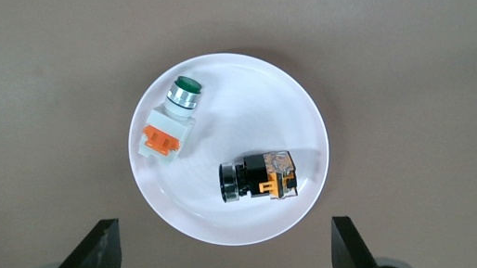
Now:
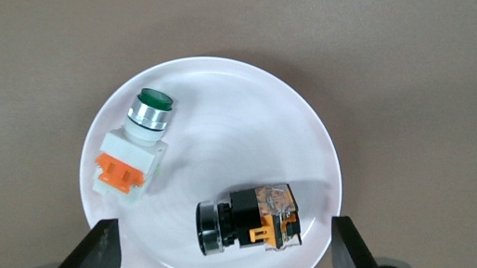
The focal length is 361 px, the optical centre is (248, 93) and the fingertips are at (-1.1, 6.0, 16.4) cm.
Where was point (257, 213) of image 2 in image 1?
[265, 171]
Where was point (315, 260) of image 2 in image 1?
[307, 208]
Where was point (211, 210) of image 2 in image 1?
[230, 169]
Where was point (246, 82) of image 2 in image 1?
[258, 72]
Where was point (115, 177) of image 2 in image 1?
[157, 143]
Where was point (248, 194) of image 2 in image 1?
[257, 158]
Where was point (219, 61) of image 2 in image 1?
[237, 57]
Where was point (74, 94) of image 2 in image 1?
[122, 78]
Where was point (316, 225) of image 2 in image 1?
[309, 183]
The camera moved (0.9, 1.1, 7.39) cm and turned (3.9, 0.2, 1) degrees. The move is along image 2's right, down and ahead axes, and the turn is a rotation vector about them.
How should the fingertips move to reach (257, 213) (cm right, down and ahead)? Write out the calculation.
Same point in image 1: (265, 171)
Lens distortion: small
Corrected for the turn = (265, 171) rotated by (-3.9, -0.2, -1) degrees = (266, 197)
Shift in y = 197 − 213 = -16 px
Pixels from centre = 197 − 93 = 104 px
Depth = (focal length × move down − pixels from centre × move ahead) ÷ shift = (361 × 1.1 − 104 × 7.39) ÷ (-16) = (397.1 − 768.56) ÷ (-16) = -371.46 ÷ (-16) = 23.2 cm
Right of the camera = (x − centre x) × depth ÷ focal length = (257 − 248) × 23.2 ÷ 361 = 0.6 cm
Down from the camera = (y − centre y) × depth ÷ focal length = (213 − 93) × 23.2 ÷ 361 = 7.7 cm
From the fingertips = (right, down, depth) − fingertips = (0.6, 7.7, 23.2) − (-1.1, 6.0, 16.4) = (1.7, 1.7, 6.8) cm
Between the fingers? no
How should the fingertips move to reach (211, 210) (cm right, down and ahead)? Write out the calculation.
Same point in image 1: (230, 169)
Lens distortion: small
Corrected for the turn = (230, 169) rotated by (-3.9, -0.2, -1) degrees = (230, 195)
Shift in x = 230 − 211 = 19 px
Pixels from centre = 230 − 248 = -18 px
Depth = (focal length × move right − pixels from centre × move ahead) ÷ shift = (361 × 0.9 − (-18) × 7.39) ÷ 19 = (324.9 − (-133.02)) ÷ 19 = 457.92 ÷ 19 = 24.1 cm
Right of the camera = (x − centre x) × depth ÷ focal length = (211 − 248) × 24.1 ÷ 361 = -2.5 cm
Down from the camera = (y − centre y) × depth ÷ focal length = (210 − 93) × 24.1 ÷ 361 = 7.8 cm
From the fingertips = (right, down, depth) − fingertips = (-2.5, 7.8, 24.1) − (-1.1, 6.0, 16.4) = (-1.4, 1.8, 7.7) cm
Between the fingers? no
